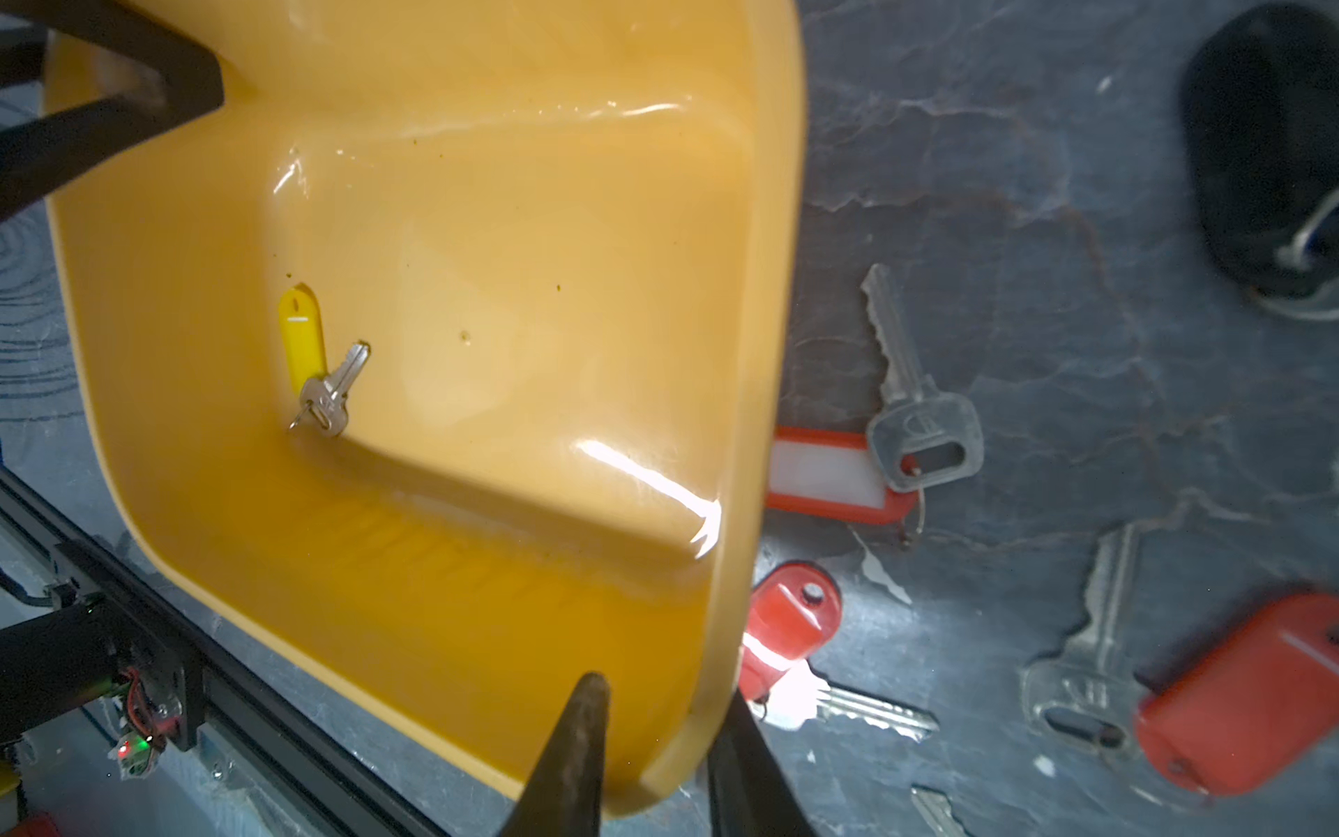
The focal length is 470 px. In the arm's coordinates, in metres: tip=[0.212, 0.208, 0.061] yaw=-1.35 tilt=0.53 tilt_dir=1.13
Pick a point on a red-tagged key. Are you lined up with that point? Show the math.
Red-tagged key: pixel (797, 600)
Spot straight below the gripper: (734, 565)
Gap right in the image ≈ 0.019 m
Gap up in the image ≈ -0.005 m
Image right, in the arm's axes = (cos(yaw), sin(yaw)) = (cos(-1.35), sin(-1.35)) = (0.219, -0.976)
Image up, in the arm's axes = (-sin(yaw), cos(yaw)) = (0.976, 0.219)
Move = gap right · image right + gap up · image up = 0.019 · (0.219, -0.976) + (-0.005) · (0.976, 0.219) = (-0.001, -0.020) m
New position = tip + move = (0.212, 0.208) + (-0.001, -0.020) = (0.211, 0.188) m
Length of the move = √((-0.001)² + (-0.020)²) = 0.02002 m
Lined up (within 0.02 m)? 0.02002 ≥ 0.02, so no
